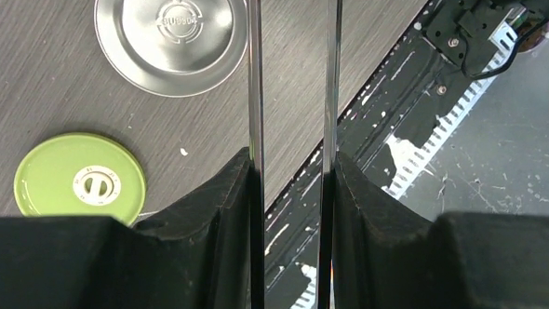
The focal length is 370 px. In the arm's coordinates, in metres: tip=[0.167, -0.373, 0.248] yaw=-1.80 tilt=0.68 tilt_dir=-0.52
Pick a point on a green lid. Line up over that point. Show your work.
Green lid: pixel (78, 173)
Spot straight below the gripper: (240, 77)
Gap right in the picture ~ -0.157 m
Gap up in the picture ~ -0.088 m
Picture right, in the arm's axes = (cos(yaw), sin(yaw)) = (cos(-1.80), sin(-1.80)) = (-0.227, -0.974)
Picture up, in the arm's axes = (-sin(yaw), cos(yaw)) = (0.974, -0.227)
Move = gap right * picture right + gap up * picture up = -0.157 * (-0.227, -0.974) + (-0.088) * (0.974, -0.227) = (-0.050, 0.173) m
Goal = tip + move = (0.167, -0.373) + (-0.050, 0.173) = (0.117, -0.200) m
Distance to move = sqrt((-0.050)**2 + 0.173**2) = 0.180 m
Lined up already (within 0.02 m)? 0.180 >= 0.02, so no
